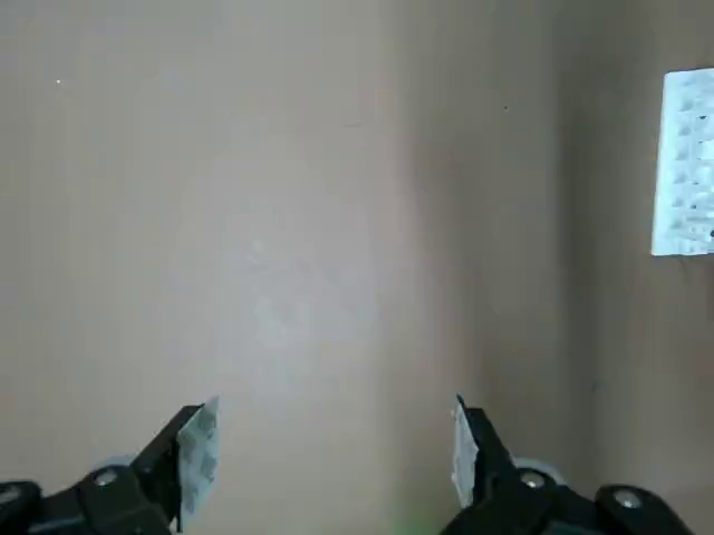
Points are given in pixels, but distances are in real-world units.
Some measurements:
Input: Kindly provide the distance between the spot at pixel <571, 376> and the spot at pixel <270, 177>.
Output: about 484 mm
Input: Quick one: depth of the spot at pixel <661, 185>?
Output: about 535 mm
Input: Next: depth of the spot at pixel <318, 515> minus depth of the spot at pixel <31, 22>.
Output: about 141 mm
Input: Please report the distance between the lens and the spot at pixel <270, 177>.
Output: about 540 mm
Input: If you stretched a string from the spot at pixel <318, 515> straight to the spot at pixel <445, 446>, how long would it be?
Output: about 220 mm
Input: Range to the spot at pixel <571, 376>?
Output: about 593 mm
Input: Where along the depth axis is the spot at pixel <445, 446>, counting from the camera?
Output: about 618 mm
